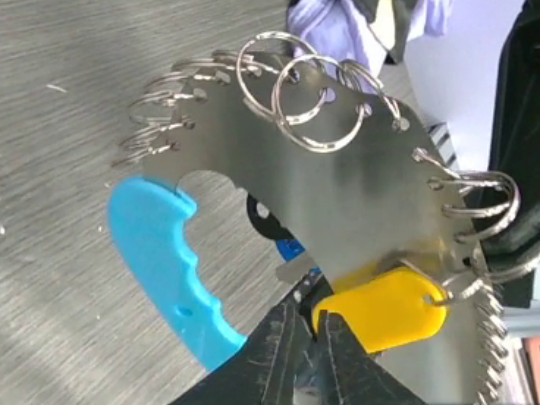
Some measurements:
Which way in the frame, right or left, does the yellow-tagged key need to be nudged to align with the gripper?
1. right 2. left
Answer: 2.
Horizontally in the photo, is the path from the sky-blue fob to the yellow-tagged key to the right or to the left?
1. left 2. right
Answer: 2.
Does 0.4in of forward motion overshoot the sky-blue fob, in terms of where the gripper's fingertips end up?
1. No 2. Yes
Answer: 1.
Can you tell me whether moving the gripper 1in forward would leave its fingertips short of the yellow-tagged key?
1. No 2. Yes
Answer: 1.
